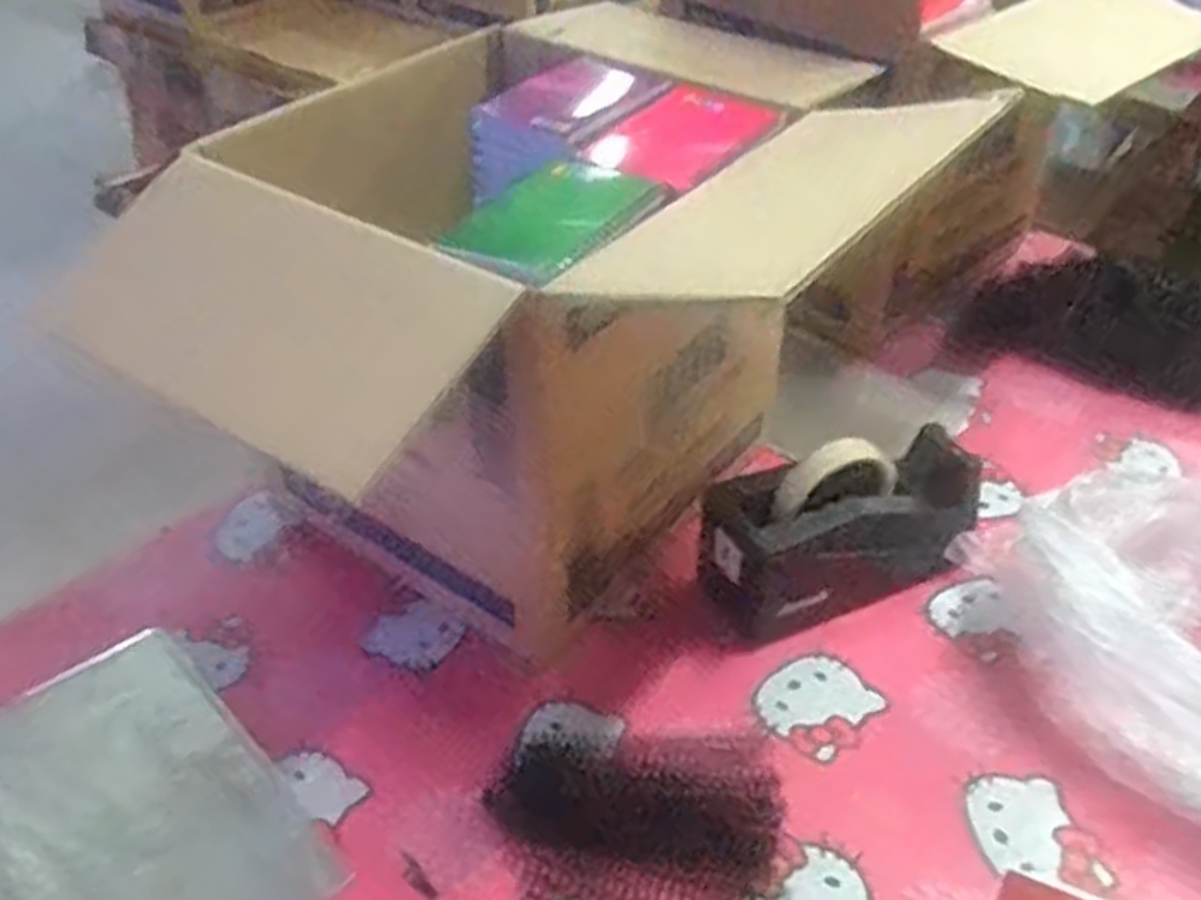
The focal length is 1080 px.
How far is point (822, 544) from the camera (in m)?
0.72
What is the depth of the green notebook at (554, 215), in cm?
60.9
